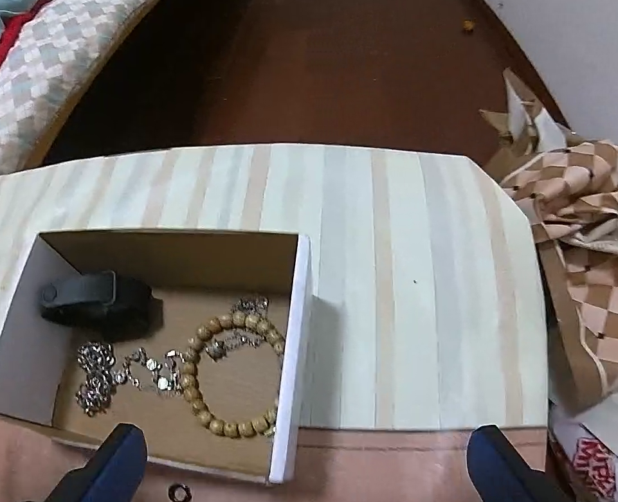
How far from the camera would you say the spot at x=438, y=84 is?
1.070 m
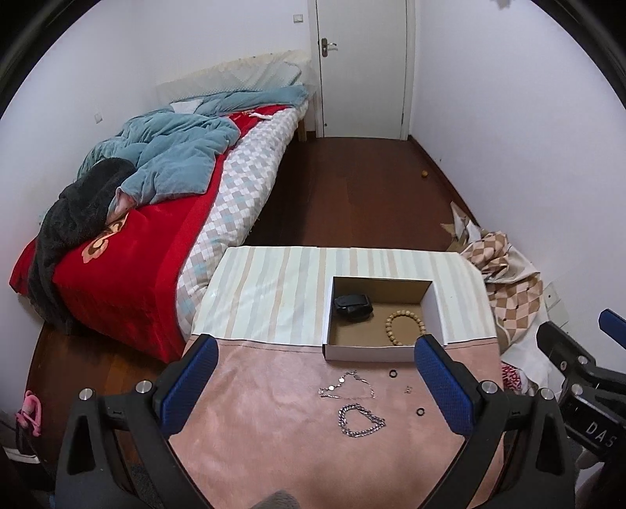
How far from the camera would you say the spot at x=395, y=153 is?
1.824 m
